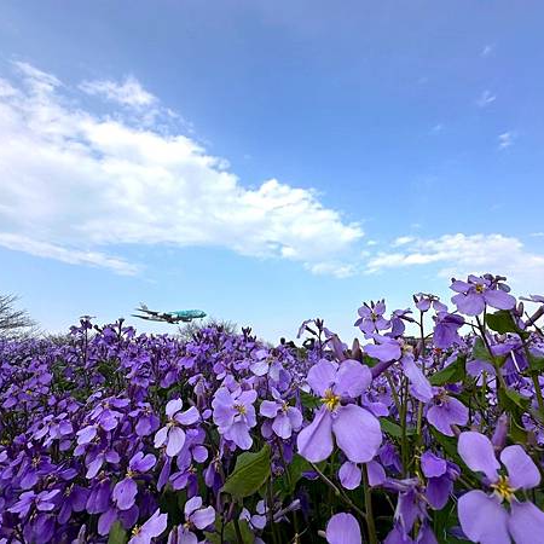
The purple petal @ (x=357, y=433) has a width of 0.6 inches.
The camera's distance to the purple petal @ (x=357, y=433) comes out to 8.6 inches.
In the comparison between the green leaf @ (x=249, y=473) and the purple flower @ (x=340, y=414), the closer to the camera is the purple flower.
